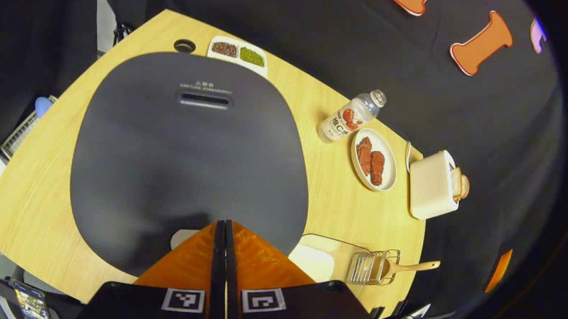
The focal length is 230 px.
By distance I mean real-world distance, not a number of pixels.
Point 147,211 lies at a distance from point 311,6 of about 24.6 in.
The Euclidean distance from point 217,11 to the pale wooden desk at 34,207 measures 29.4 in.
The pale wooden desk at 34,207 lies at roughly 7.3 in from the camera.
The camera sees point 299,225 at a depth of 8.4 in.
